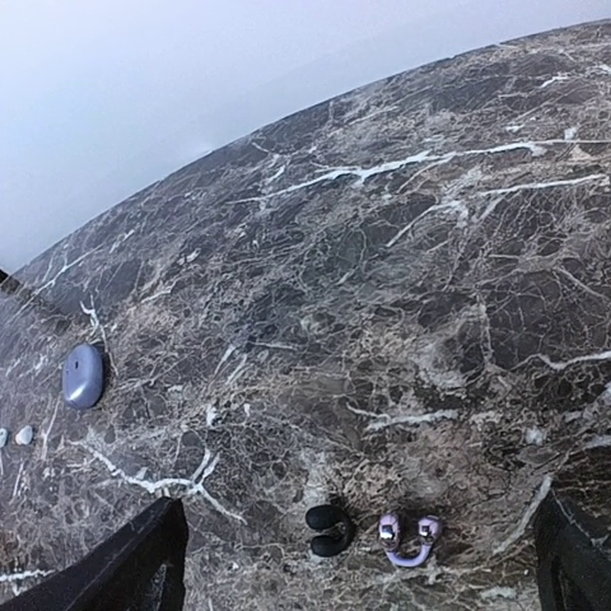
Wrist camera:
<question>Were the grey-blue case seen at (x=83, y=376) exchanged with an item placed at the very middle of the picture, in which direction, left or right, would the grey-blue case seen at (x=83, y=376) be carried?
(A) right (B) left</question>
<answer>(A) right</answer>
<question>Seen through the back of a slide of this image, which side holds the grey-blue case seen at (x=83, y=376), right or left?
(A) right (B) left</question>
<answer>(A) right</answer>
